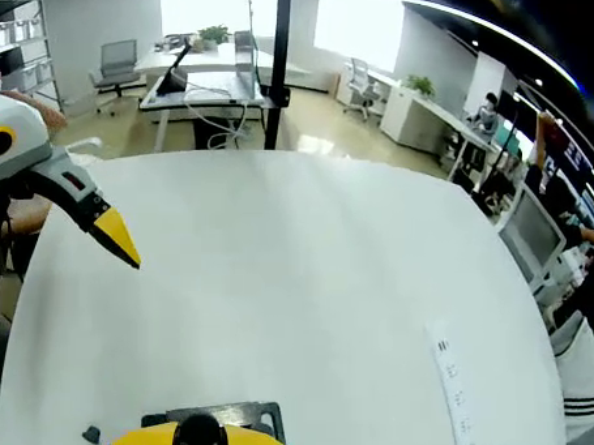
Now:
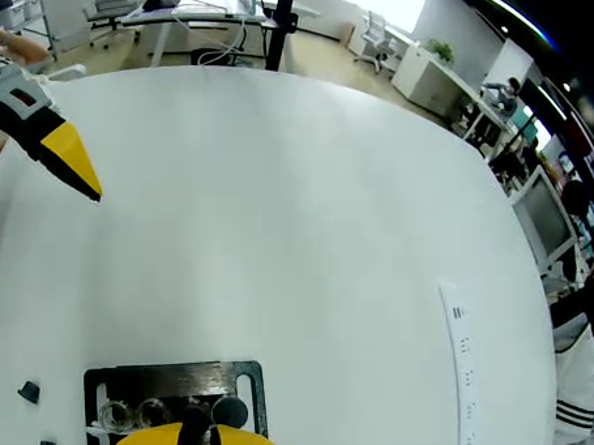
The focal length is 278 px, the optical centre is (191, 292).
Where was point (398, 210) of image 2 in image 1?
[387, 267]
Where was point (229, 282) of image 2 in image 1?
[249, 341]
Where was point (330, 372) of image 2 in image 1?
[334, 405]
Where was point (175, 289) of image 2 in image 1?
[208, 347]
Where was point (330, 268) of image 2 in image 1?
[329, 323]
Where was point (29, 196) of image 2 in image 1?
[76, 267]
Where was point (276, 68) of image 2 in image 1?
[274, 142]
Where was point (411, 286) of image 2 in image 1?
[400, 330]
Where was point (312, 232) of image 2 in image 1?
[313, 296]
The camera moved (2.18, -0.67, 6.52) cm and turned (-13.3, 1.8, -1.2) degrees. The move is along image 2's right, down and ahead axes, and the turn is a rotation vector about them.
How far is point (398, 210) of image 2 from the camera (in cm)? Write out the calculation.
Match in image 1: (387, 267)
Lens distortion: too large to triangulate
Depth ~ 27.6 cm
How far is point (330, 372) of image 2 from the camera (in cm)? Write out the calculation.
Match in image 1: (334, 405)
Lens distortion: too large to triangulate
Depth ~ 21.0 cm
